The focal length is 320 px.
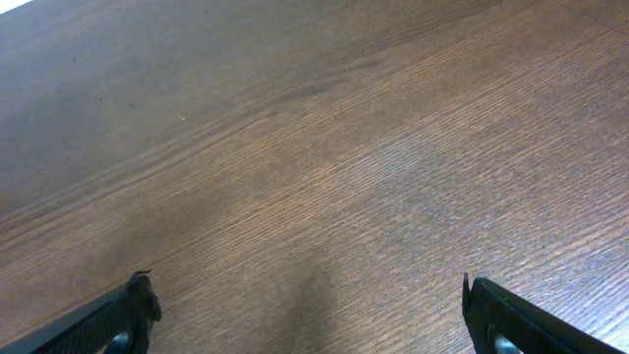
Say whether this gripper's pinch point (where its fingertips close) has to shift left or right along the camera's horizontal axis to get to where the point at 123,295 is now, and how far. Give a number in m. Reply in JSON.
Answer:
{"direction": "left", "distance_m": 0.047}

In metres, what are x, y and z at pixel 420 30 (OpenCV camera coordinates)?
(0.095, -0.127, 0.277)

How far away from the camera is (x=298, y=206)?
8.29 inches

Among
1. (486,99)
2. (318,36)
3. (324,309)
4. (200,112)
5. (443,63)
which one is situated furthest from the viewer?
(318,36)

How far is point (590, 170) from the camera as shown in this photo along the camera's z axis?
0.620 feet

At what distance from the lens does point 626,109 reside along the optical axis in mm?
205

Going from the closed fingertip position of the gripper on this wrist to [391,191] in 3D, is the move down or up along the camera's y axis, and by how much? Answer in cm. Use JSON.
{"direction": "up", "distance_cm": 2.5}

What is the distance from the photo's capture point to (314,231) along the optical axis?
0.657 ft

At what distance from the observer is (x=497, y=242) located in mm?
178

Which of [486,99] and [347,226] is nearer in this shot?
[347,226]

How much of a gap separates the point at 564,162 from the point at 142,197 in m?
0.29

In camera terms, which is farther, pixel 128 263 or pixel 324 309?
pixel 128 263

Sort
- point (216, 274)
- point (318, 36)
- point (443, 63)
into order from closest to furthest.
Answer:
point (216, 274)
point (443, 63)
point (318, 36)

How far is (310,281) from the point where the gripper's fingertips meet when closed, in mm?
94

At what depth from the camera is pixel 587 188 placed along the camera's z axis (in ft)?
0.60

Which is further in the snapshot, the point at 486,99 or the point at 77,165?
the point at 77,165

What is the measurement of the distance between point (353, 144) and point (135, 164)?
175 millimetres

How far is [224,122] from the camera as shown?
0.859 ft

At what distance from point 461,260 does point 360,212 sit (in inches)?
2.47

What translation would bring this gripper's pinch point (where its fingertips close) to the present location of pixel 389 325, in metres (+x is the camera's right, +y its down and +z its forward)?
(0.041, 0.044, 0.071)

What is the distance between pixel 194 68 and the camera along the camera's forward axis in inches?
12.06

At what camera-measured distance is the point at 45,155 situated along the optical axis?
0.28 m

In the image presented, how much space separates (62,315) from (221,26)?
0.29 metres

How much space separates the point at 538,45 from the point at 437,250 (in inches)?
7.44

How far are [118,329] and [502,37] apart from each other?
0.31 metres

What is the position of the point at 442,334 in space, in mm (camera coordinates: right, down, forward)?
(66, 80, 160)

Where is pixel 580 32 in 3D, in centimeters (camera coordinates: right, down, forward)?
(20.8, -11.1, 24.5)
